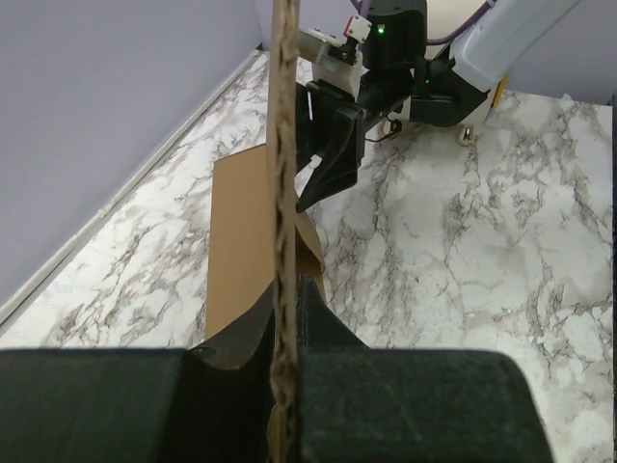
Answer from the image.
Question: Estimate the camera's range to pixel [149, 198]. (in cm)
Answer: 62.2 cm

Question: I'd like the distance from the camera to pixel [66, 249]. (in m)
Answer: 0.574 m

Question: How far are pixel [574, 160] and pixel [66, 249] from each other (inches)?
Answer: 31.8 in

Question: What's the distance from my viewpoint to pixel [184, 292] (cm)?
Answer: 51.0 cm

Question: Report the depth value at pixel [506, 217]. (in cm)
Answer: 54.1 cm

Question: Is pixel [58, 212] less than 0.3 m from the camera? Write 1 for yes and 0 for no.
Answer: 0

